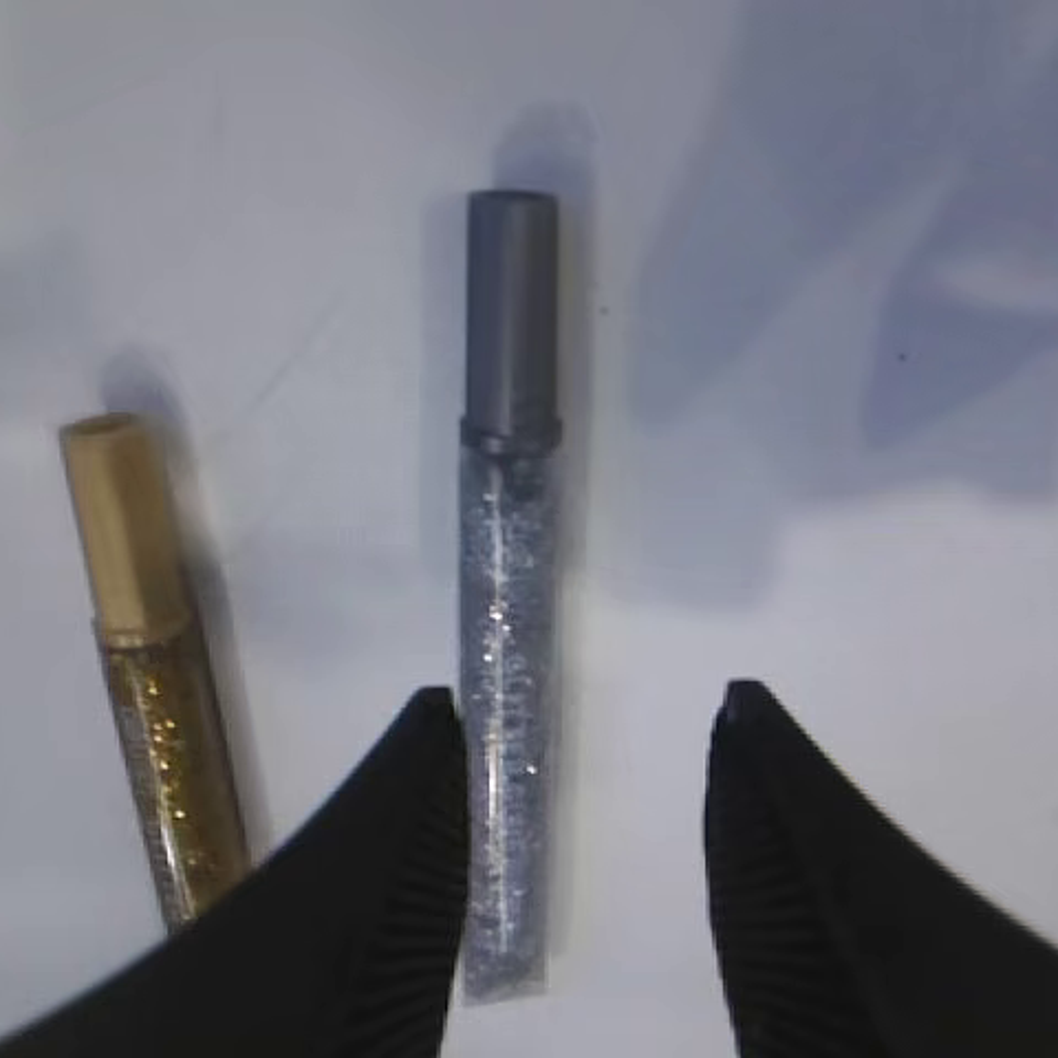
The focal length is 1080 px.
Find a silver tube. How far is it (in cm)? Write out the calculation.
Pixel: (503, 640)
Endpoints: (459, 596), (556, 596)
Size in the image = 556 - 459 = 97 px
Actual size ≈ 1.4 cm
Distance = focal length · actual size / size in the image = 1080 · 1.4 / 97 = 15.6 cm
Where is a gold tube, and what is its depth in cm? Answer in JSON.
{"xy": [153, 686], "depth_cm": 16.5}
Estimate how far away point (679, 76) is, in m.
0.135
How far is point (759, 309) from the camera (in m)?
0.144
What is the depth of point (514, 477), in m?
0.148
